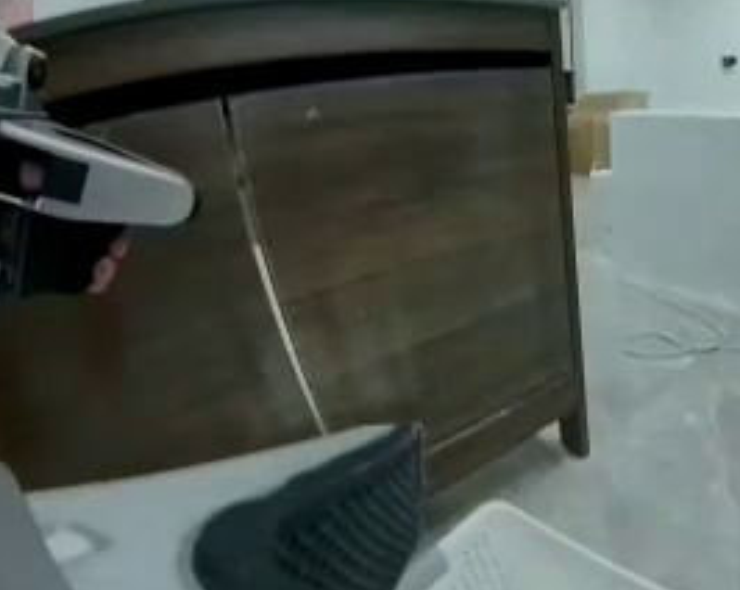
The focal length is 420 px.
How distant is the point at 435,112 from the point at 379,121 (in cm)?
6.3

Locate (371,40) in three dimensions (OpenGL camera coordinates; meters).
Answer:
(-0.016, 0.248, -0.396)

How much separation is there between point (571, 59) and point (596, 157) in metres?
2.24

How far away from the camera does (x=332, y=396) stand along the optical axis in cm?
51.4

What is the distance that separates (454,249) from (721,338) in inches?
33.96

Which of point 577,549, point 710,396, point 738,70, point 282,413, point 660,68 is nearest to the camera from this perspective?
point 577,549

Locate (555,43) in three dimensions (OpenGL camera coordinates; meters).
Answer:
(0.205, 0.316, -0.435)

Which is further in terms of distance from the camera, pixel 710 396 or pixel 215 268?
pixel 710 396

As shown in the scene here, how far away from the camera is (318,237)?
45.6cm

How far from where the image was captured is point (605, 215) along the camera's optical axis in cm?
196.5

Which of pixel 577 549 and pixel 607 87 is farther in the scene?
pixel 607 87

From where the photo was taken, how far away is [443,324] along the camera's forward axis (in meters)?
0.53

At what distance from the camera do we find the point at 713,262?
96.8 cm

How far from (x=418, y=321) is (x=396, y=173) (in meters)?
0.17

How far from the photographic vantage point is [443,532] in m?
0.69

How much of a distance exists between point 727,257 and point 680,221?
0.658 ft

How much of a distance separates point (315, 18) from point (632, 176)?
124.6 centimetres

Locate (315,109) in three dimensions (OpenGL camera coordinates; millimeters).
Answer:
(-62, 175, -414)

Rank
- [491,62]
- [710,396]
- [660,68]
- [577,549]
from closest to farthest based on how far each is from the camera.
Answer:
[577,549], [491,62], [710,396], [660,68]

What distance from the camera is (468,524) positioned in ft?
1.50

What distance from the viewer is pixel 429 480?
583mm

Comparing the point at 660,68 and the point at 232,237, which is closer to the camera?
the point at 232,237

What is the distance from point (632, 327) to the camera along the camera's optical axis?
1018 mm
